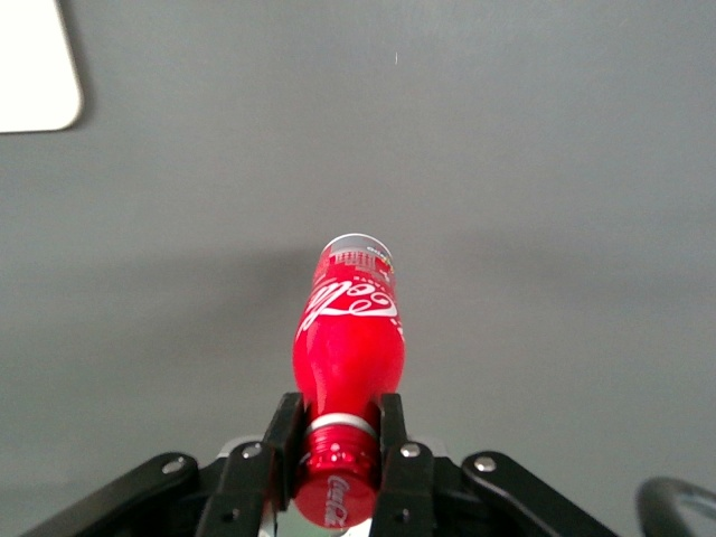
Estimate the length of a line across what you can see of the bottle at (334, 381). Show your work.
Physical size: about 3.8 cm
Edges: (295, 381), (399, 381)
Size in pixels = 399 - 295 = 104 px
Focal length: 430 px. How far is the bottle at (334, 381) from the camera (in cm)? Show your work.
Distance = focal length * physical size / size in pixels = 430 * 3.8 / 104 = 15.7 cm
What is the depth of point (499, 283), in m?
0.464
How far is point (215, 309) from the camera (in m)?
0.465
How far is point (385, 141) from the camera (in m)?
0.413
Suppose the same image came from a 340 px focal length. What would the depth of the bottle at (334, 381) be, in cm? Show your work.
Distance = focal length * physical size / size in pixels = 340 * 3.8 / 104 = 12.4 cm
